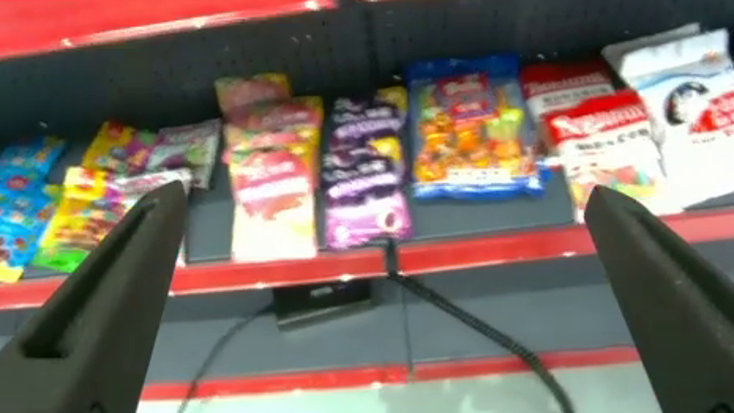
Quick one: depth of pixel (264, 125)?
Roughly 75.5 centimetres
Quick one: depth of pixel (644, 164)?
Roughly 64.4 centimetres
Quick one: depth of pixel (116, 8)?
Roughly 34.0 centimetres
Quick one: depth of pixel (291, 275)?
Roughly 67.1 centimetres
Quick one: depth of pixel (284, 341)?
Roughly 98.6 centimetres
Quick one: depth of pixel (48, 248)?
Roughly 69.2 centimetres
